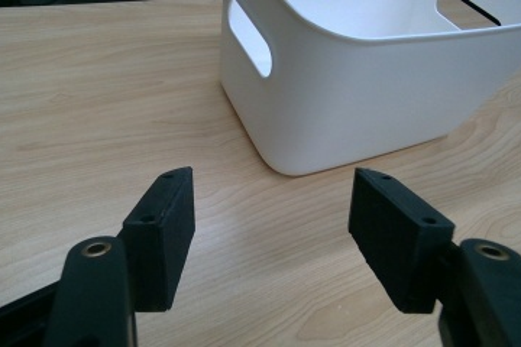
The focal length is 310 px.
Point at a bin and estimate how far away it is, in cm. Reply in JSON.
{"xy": [371, 80], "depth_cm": 20.1}
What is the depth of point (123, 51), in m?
0.366
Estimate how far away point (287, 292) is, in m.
0.233
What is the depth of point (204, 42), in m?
0.401
